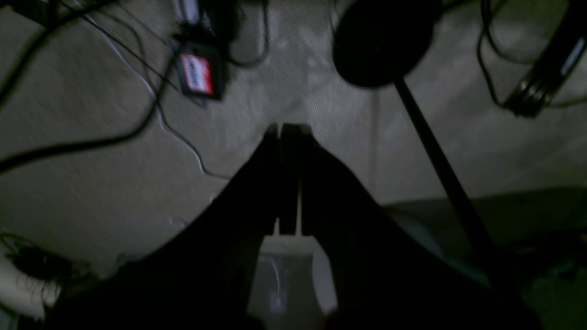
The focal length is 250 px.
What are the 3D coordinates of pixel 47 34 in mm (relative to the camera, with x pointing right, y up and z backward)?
(-526, 278, -534)

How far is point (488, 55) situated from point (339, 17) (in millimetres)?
338

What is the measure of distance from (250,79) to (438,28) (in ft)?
1.322

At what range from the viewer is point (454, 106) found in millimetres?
639

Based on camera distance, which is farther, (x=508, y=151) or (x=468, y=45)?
(x=508, y=151)

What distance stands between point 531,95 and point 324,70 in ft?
1.690

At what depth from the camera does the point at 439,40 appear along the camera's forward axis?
0.515 m

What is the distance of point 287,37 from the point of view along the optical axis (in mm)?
512

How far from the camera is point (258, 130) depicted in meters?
0.712

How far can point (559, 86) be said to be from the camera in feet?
1.934

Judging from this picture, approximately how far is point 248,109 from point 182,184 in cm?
43.9

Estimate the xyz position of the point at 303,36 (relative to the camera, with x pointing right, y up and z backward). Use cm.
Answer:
(1.9, 25.7, -51.0)

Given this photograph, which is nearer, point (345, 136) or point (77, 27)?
point (77, 27)

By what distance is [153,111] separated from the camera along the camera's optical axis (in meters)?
0.677

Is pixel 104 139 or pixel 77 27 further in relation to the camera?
pixel 104 139

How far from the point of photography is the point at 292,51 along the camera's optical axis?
53.6 centimetres

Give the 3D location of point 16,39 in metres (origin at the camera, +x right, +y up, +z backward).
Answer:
(-0.602, 0.273, -0.538)

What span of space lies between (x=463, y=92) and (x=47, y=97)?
1.042 meters

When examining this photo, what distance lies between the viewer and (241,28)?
504 mm

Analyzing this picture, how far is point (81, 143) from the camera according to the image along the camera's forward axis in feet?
2.515

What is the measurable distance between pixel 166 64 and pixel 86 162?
51.9 cm
